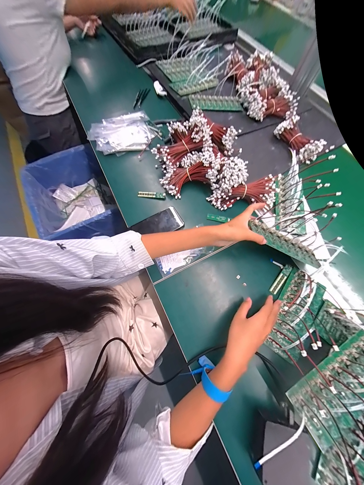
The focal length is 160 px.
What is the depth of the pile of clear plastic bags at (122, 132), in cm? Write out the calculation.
Edge pixels: (90, 140), (149, 126)
True size ≈ 21.5 cm
Size in the image = √((149 − 90)² + (140 − 126)²) = 61 px
Distance = focal length × true size ÷ size in the image = 160 × 21.5 ÷ 61 = 56.4 cm
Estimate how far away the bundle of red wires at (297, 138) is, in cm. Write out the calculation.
Edge pixels: (282, 121), (316, 158)
True size ≈ 16.9 cm
Size in the image = √((316 − 282)² + (158 − 121)²) = 50 px
Distance = focal length × true size ÷ size in the image = 160 × 16.9 ÷ 50 = 54.1 cm
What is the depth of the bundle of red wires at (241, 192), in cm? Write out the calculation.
Edge pixels: (207, 200), (275, 179)
True size ≈ 20.3 cm
Size in the image = √((275 − 207)² + (200 − 179)²) = 71 px
Distance = focal length × true size ÷ size in the image = 160 × 20.3 ÷ 71 = 45.7 cm
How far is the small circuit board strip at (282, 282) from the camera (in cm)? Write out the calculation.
Edge pixels: (290, 265), (271, 294)
True size ≈ 8.4 cm
Size in the image = √((290 − 271)² + (294 − 265)²) = 35 px
Distance = focal length × true size ÷ size in the image = 160 × 8.4 ÷ 35 = 38.4 cm
